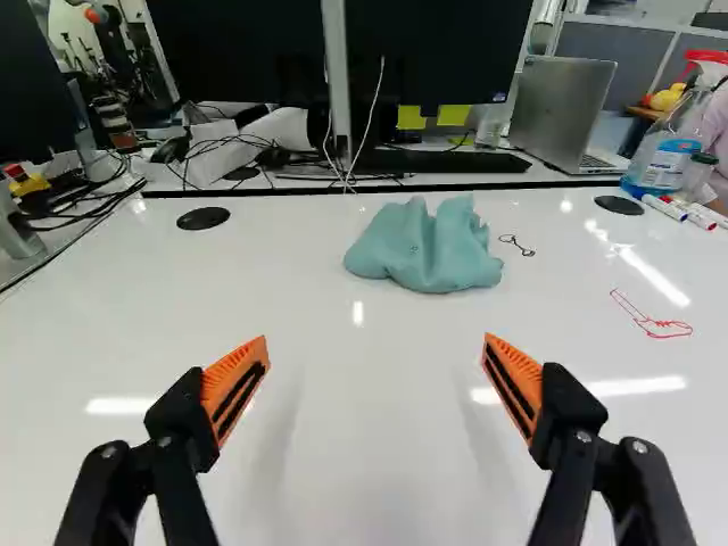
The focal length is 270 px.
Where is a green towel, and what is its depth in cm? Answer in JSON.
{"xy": [425, 250], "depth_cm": 37.9}
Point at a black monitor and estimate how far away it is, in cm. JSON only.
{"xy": [445, 50], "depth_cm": 54.1}
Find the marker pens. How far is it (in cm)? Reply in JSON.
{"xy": [663, 208], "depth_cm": 53.0}
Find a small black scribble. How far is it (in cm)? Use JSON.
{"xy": [513, 240], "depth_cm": 45.0}
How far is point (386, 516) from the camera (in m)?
0.179
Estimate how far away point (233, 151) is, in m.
0.617
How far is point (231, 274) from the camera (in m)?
0.365
